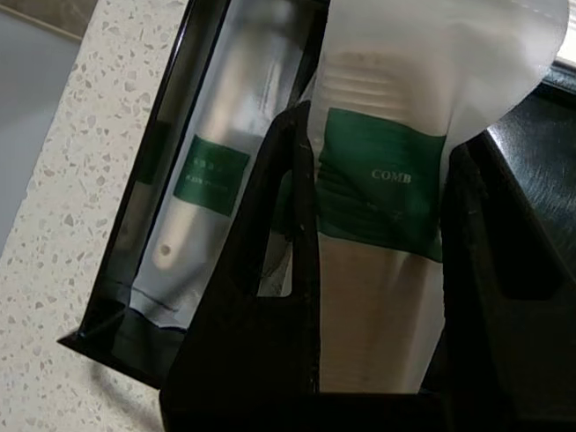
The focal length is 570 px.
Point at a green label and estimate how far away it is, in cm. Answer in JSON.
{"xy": [208, 185], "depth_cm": 24.0}
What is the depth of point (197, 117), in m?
0.242
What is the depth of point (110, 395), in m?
0.267
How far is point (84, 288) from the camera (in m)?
0.269
